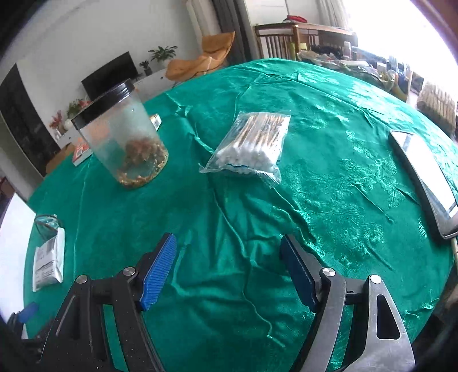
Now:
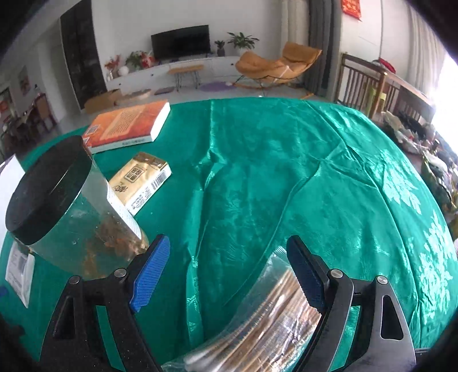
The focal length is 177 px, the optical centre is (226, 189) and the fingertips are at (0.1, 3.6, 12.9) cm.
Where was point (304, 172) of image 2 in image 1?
[240, 91]
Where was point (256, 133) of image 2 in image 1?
[203, 91]
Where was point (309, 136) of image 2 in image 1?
[238, 79]
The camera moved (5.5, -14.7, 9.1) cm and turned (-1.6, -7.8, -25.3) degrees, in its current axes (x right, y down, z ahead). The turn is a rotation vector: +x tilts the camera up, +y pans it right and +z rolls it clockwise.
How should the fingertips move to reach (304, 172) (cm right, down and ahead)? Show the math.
In image 1: (240, 91)
Lens distortion: too large to triangulate
Depth ≈ 21.3 cm
Right of the camera ≈ 10.1 cm
Down from the camera ≈ -2.2 cm
Offset = (right, down, depth) − fingertips = (10.1, -2.2, 21.3) − (0.1, 3.6, 12.9) = (10.0, -5.8, 8.4) cm
Would closing now pinch that exact spot? no
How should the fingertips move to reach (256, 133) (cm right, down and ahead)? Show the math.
In image 1: (203, 91)
Lens distortion: too large to triangulate
Depth ≈ 28.0 cm
Right of the camera ≈ 5.0 cm
Down from the camera ≈ -9.3 cm
Offset = (right, down, depth) − fingertips = (5.0, -9.3, 28.0) − (0.1, 3.6, 12.9) = (4.9, -12.9, 15.1) cm
Would closing now pinch that exact spot? no
